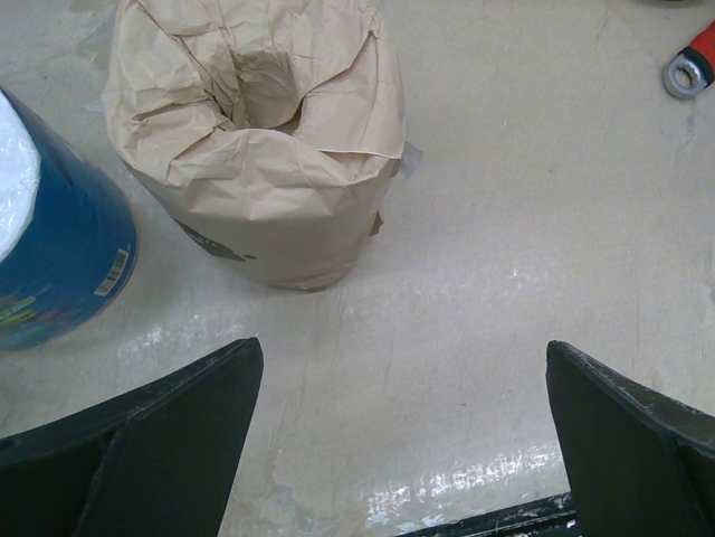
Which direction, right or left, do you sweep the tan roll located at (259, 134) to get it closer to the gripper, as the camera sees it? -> Right.
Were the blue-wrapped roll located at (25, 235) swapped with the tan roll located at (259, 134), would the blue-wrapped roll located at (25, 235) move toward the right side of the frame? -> Yes.
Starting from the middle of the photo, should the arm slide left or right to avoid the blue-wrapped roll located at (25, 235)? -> Right.
